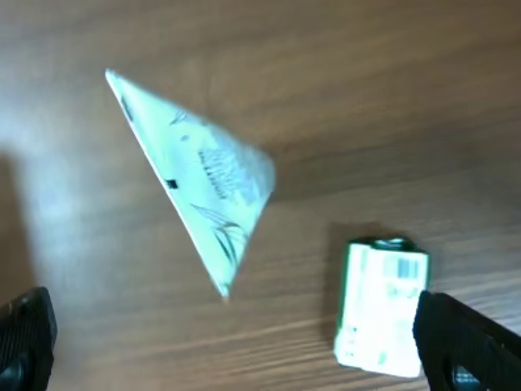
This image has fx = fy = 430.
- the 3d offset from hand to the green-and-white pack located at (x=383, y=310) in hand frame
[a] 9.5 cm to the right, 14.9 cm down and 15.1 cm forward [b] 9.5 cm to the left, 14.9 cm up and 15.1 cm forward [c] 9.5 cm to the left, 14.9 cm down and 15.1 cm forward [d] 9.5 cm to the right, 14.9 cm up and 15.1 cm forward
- a
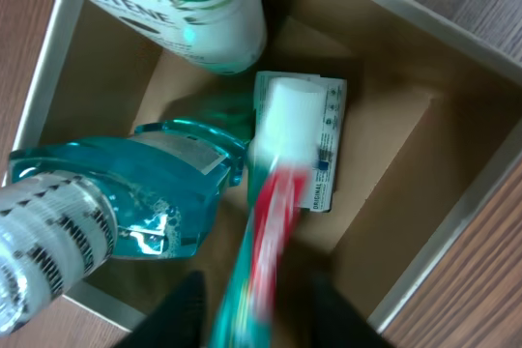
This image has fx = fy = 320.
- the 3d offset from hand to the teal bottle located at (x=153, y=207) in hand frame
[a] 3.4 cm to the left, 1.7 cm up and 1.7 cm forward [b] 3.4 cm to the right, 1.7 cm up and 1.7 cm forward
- a
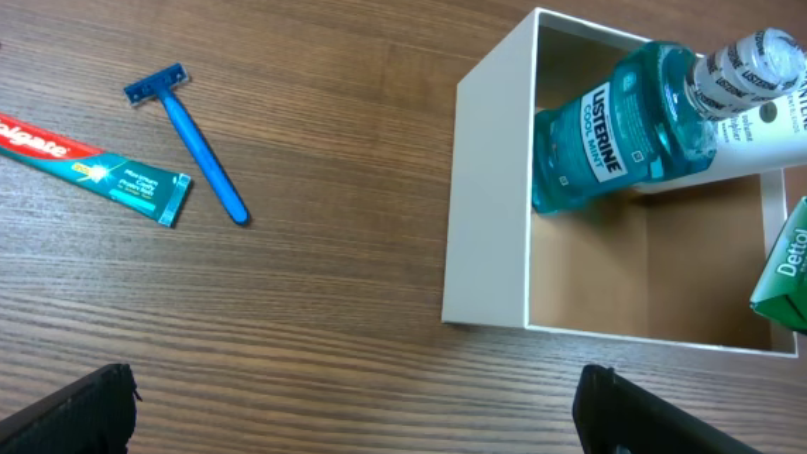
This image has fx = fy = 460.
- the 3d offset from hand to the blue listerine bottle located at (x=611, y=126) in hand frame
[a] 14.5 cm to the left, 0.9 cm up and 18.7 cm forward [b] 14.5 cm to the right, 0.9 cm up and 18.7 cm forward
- b
